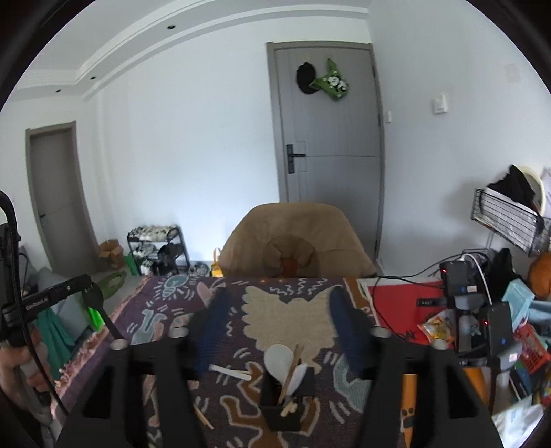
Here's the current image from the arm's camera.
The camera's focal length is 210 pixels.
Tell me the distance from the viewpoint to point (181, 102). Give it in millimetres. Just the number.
1450
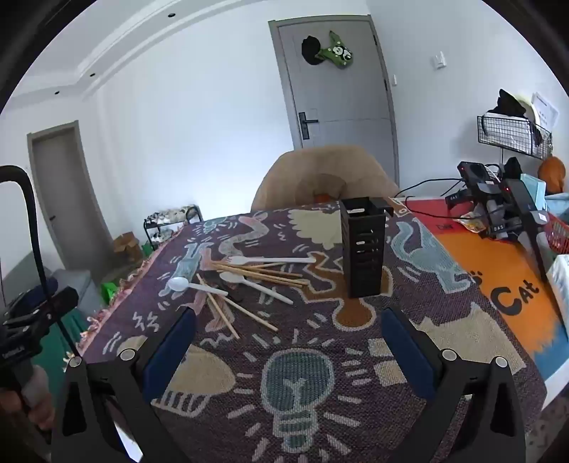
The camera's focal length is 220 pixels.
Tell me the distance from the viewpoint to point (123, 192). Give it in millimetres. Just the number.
1982
